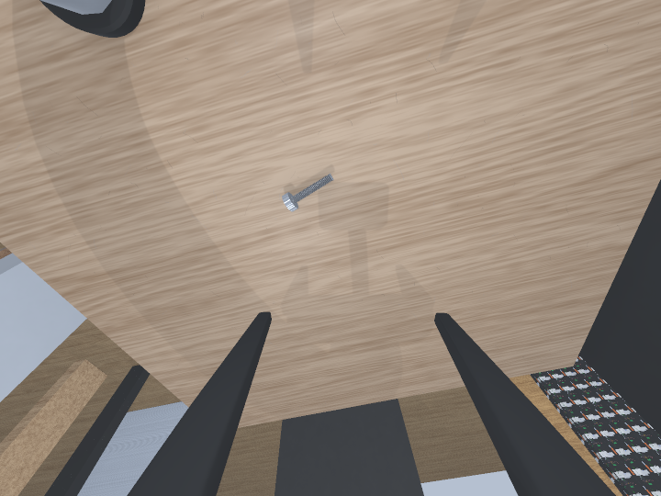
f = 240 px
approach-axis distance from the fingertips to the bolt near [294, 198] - 19 centimetres.
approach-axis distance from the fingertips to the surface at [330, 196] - 21 centimetres.
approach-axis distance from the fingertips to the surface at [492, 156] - 22 centimetres.
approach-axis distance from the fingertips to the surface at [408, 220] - 22 centimetres.
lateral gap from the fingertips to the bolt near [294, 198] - Left: 6 centimetres.
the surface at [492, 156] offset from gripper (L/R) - Right: 19 centimetres.
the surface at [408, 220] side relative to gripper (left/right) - Right.
